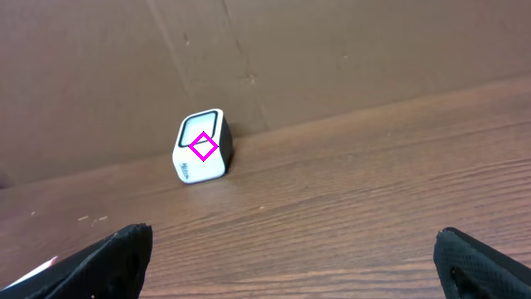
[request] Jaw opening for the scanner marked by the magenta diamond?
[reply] approximately 117 mm
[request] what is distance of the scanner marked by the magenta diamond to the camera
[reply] approximately 526 mm
